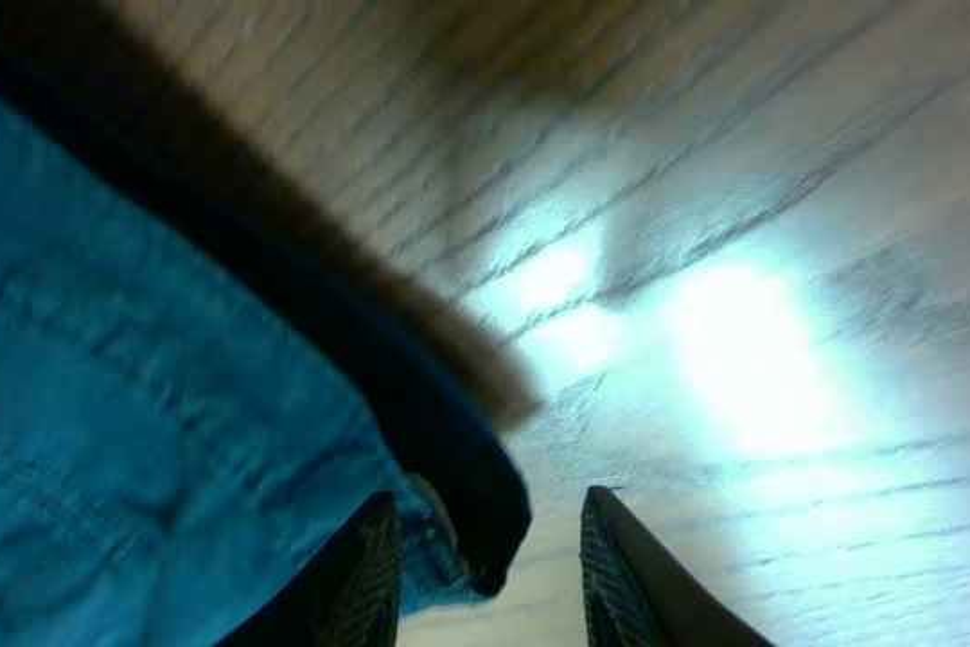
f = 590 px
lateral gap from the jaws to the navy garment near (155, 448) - 3.5 inches left
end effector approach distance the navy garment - 2.1 inches
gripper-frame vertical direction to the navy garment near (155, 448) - down
